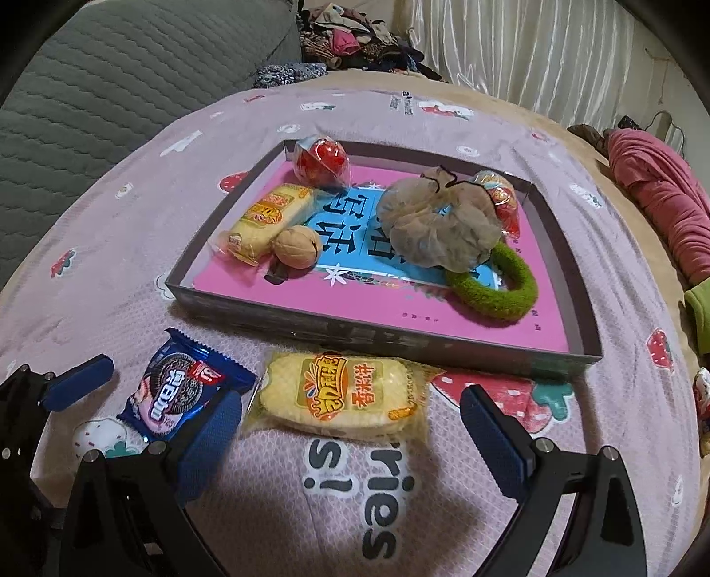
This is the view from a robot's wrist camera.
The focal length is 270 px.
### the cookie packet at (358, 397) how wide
Around 4 centimetres, I'd say.

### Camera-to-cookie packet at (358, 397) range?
Approximately 12 centimetres.

